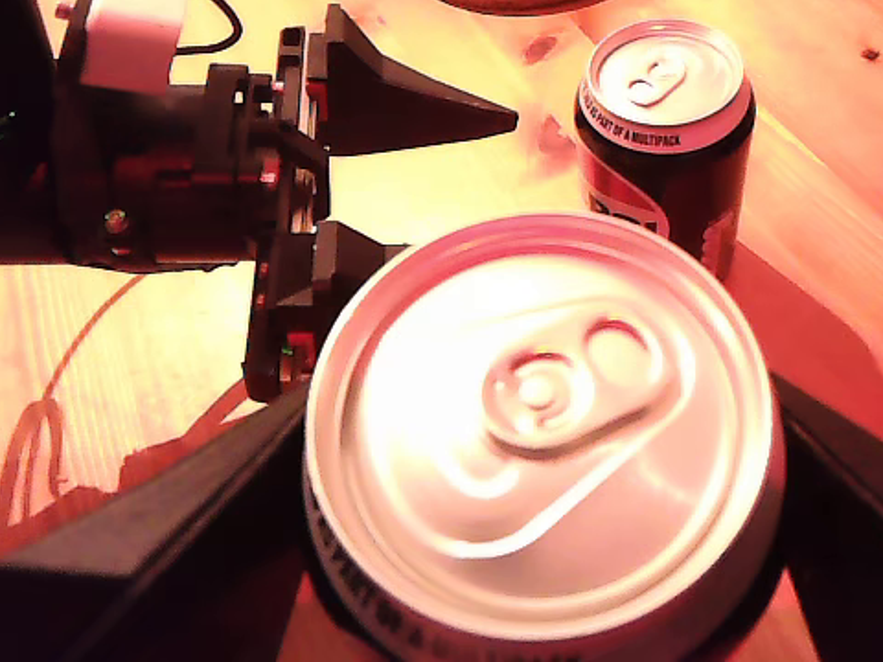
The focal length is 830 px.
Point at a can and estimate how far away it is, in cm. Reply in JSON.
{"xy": [545, 469], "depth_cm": 9.3}
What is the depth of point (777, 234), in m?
0.38
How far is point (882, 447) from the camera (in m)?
0.10
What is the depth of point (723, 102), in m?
0.28
